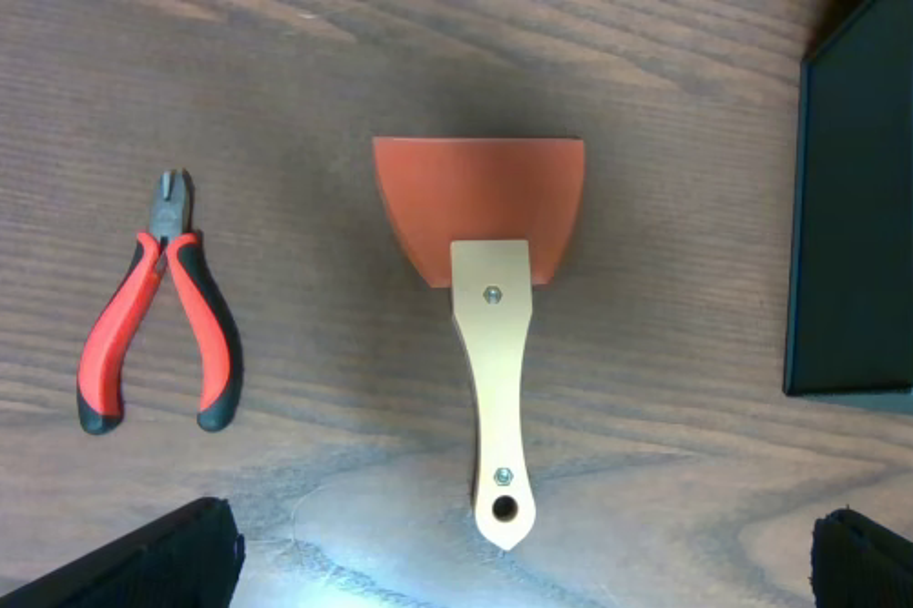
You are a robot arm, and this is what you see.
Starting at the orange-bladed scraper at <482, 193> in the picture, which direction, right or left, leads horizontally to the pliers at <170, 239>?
left

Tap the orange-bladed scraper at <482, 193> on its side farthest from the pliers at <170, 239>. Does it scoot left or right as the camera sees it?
left

